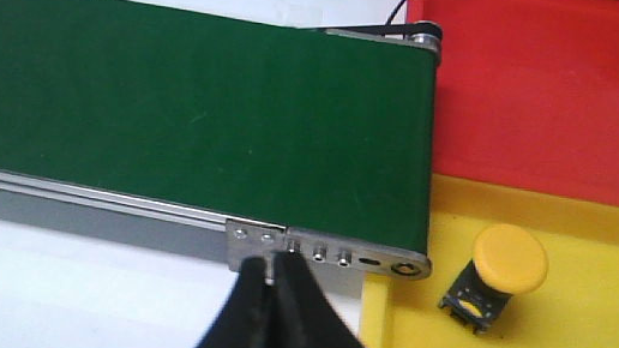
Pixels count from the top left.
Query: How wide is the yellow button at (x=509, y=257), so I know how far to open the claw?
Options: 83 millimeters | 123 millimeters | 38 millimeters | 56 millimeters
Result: 38 millimeters
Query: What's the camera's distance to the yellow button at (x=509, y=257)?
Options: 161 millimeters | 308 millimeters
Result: 308 millimeters
